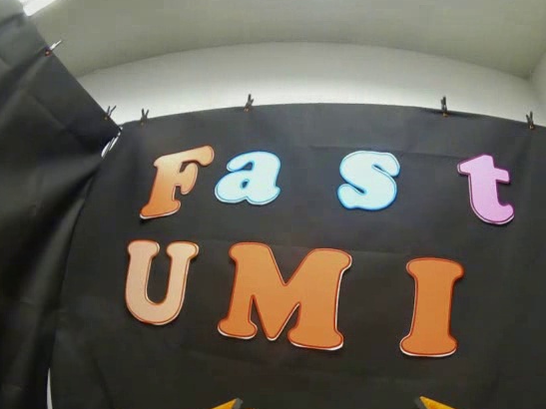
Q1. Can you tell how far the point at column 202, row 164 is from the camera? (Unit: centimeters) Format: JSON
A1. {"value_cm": 120.9}

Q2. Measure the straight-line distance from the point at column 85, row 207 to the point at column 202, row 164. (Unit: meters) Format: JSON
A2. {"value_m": 0.588}

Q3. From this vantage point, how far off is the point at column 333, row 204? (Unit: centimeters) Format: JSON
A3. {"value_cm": 93.8}

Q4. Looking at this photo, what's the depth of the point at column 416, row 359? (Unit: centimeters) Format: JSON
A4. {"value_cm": 64.0}

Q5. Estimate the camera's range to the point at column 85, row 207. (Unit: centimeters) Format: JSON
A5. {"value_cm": 128.2}

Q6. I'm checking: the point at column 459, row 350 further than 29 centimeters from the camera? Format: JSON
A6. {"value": true}

